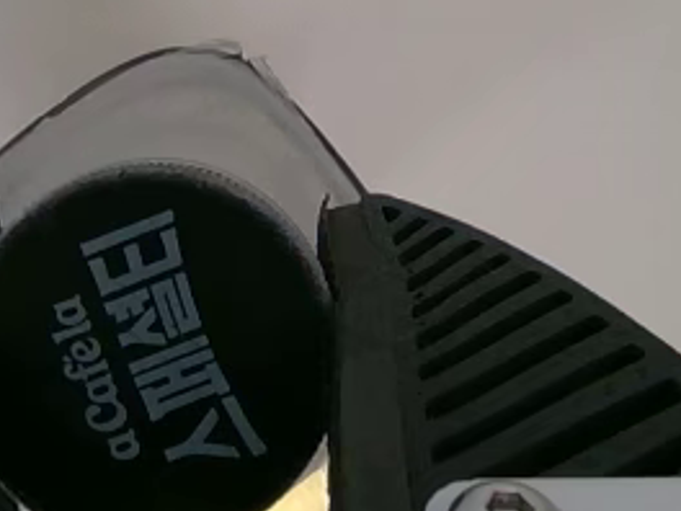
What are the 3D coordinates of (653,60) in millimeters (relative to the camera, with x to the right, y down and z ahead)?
(102, -64, 340)

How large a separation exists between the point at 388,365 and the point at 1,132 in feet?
0.829

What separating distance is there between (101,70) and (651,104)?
179 millimetres

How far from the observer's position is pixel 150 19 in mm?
318

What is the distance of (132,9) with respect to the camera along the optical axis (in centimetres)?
31.7

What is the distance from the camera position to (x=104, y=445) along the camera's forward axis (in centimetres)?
10.1

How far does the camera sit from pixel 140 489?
10.2 centimetres

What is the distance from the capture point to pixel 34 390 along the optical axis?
3.88 inches

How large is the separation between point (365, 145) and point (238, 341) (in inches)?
9.12

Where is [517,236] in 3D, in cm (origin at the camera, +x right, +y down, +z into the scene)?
(5.6, -0.7, 33.2)

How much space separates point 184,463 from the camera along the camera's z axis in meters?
0.102

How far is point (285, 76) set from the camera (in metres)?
0.322

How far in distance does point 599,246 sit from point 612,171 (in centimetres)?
2.5

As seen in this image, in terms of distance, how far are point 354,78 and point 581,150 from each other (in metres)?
0.077

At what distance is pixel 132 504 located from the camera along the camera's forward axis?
10.3cm

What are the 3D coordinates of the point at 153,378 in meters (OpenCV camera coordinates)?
(-0.018, 0.012, 0.099)

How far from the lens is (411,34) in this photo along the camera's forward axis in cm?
32.9

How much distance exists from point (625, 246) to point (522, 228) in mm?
34
